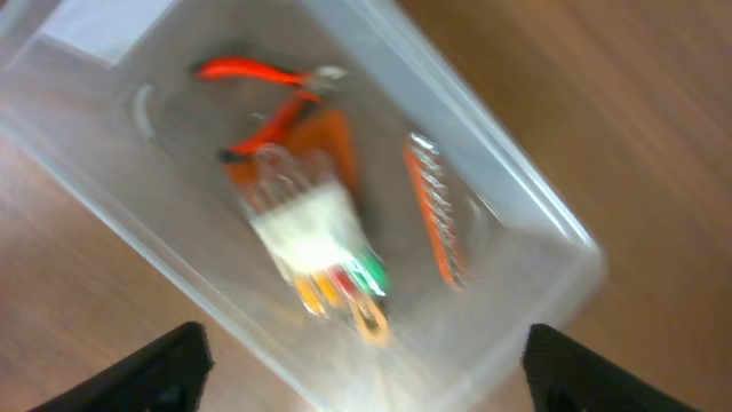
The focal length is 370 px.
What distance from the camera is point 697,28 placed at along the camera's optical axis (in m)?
0.306

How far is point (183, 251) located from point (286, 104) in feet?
0.476

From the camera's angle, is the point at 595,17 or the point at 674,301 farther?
the point at 674,301

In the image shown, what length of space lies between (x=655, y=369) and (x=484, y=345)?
0.170m

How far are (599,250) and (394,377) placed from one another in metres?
0.214

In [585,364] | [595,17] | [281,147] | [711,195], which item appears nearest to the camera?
[585,364]

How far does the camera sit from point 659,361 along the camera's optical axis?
343 millimetres

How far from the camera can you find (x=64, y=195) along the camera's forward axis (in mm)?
289

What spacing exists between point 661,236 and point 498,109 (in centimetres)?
19.0

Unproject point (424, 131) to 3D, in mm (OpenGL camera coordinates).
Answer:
(50, 59, -300)

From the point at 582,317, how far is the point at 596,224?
0.279 feet

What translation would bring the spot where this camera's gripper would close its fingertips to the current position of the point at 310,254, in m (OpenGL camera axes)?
(-0.035, 0.001, -0.158)

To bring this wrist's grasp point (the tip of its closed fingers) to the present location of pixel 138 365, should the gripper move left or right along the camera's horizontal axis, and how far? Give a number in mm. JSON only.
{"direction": "left", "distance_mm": 42}

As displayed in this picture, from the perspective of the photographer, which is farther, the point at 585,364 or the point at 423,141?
the point at 423,141

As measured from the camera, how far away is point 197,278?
1.000 ft

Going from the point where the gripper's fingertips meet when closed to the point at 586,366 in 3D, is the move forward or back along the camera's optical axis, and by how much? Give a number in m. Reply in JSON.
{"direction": "back", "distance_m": 0.025}

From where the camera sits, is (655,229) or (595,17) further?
(655,229)

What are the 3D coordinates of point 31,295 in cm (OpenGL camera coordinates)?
(-26.9, -7.4, -29.8)

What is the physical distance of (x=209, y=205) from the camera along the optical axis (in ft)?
0.976

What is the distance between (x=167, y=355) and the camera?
0.076 meters

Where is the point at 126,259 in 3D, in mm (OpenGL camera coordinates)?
(-192, -44, -299)

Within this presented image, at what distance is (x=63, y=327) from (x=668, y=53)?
552 mm

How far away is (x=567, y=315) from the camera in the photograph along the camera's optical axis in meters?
0.331

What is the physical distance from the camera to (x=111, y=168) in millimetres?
289

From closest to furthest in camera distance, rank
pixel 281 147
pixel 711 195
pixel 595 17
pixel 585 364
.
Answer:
pixel 585 364 → pixel 281 147 → pixel 595 17 → pixel 711 195

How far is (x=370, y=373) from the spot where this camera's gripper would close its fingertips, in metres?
0.258

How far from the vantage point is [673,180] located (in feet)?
1.055
